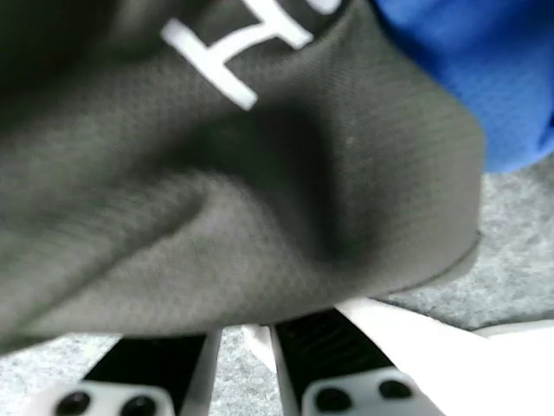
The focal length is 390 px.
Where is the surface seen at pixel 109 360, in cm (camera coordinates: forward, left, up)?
(7.8, 3.1, -3.1)

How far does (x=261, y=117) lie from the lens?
72mm

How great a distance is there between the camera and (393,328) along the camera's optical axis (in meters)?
0.138

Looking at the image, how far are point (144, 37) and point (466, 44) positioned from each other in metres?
0.055

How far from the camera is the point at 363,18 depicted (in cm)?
7.2

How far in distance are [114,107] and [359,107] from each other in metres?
0.042

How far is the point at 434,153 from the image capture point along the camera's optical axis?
71 mm

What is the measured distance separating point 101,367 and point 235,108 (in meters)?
0.056

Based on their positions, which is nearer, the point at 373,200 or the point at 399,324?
the point at 373,200

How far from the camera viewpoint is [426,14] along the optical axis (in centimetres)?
6.8

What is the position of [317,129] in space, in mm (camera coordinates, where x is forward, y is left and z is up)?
(72, -9, 13)

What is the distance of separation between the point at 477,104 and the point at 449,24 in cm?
1.5

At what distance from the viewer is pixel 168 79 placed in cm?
6.5

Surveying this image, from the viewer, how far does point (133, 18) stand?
0.065 m

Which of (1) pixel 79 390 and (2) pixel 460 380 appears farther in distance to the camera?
(2) pixel 460 380

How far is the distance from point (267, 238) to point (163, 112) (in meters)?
0.027

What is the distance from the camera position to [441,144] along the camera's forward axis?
0.233ft

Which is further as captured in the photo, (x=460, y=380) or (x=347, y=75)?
(x=460, y=380)

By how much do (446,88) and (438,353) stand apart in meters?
0.107

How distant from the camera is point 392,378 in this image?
7.4 cm

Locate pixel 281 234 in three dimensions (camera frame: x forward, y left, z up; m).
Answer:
(0.066, -0.003, -0.005)
